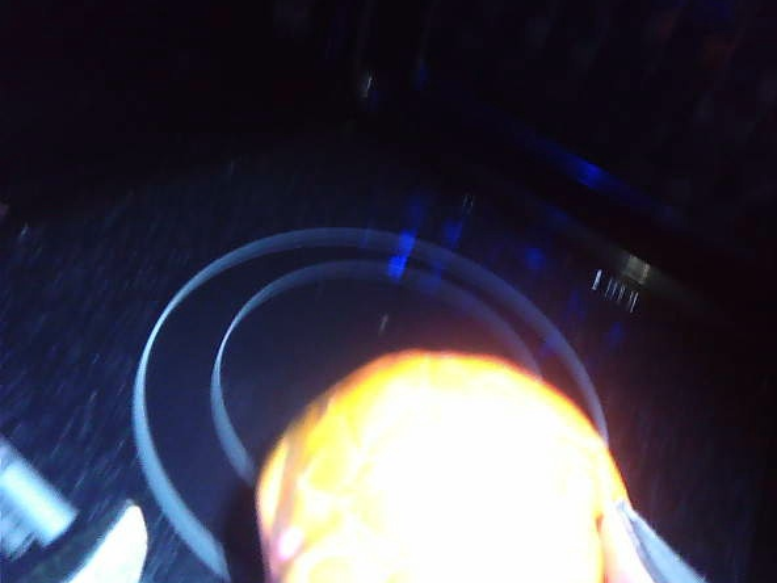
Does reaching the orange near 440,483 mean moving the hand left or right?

Should be right.

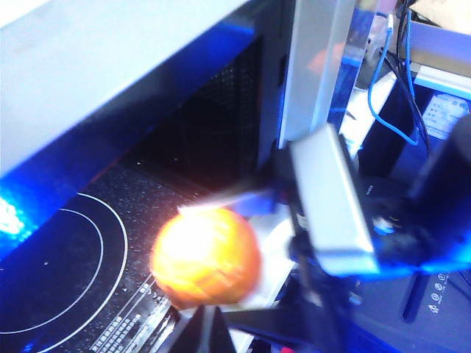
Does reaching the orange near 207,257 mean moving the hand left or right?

Should be left.

